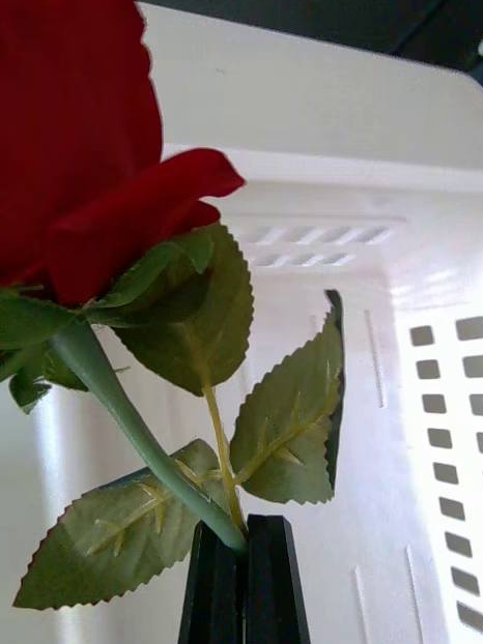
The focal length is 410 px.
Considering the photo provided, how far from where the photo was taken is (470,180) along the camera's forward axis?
213 mm

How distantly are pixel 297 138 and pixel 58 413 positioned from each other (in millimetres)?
267

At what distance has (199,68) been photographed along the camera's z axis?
0.301 metres

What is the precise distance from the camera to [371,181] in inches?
7.48

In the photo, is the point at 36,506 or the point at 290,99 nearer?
the point at 36,506

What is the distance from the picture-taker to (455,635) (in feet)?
0.957

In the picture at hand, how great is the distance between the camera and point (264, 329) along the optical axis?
0.277 metres

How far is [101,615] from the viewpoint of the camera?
0.222 meters

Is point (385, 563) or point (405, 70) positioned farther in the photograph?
point (405, 70)

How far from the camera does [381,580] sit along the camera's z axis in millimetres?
286

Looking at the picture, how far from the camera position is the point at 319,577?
0.883 ft

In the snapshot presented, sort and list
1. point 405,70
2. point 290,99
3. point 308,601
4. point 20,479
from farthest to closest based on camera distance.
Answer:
1. point 405,70
2. point 290,99
3. point 308,601
4. point 20,479

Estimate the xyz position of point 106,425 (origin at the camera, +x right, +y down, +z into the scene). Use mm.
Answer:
(-78, 60, 234)

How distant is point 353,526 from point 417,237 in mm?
200

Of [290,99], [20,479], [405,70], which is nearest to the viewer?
[20,479]

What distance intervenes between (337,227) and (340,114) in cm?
18.0

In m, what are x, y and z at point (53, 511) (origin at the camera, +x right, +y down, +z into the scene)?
(-0.105, 0.106, 0.223)

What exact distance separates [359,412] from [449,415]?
0.063 meters

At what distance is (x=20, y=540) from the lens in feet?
0.706

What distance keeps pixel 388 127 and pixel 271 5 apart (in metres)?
1.240

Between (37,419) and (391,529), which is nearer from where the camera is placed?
(37,419)

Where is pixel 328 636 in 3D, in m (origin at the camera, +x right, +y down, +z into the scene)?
(0.057, 0.208, 0.265)

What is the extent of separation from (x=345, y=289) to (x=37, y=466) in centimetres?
23.2
